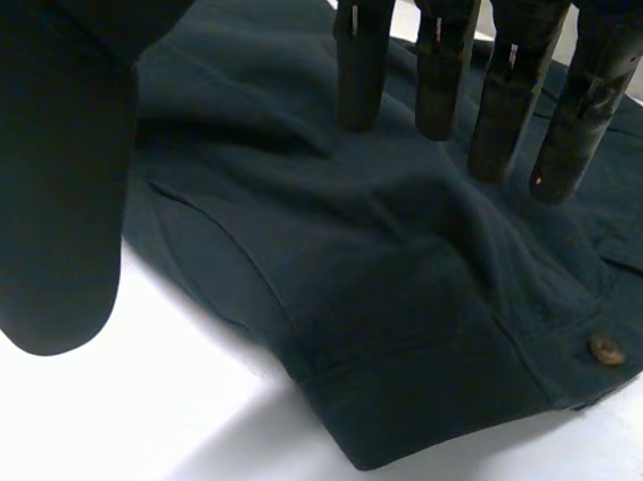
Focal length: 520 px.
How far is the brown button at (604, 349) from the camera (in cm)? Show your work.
Actual span ≈ 1.9 cm
Opposite edges: (592, 336), (620, 365)
Apparent span = √((620 − 592)² + (365 − 336)²) = 40 px
Distance = focal length × actual span ÷ apparent span = 520 × 1.9 ÷ 40 = 24.7 cm
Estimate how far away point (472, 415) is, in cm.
20.4
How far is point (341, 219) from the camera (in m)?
0.249
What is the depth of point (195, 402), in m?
0.203
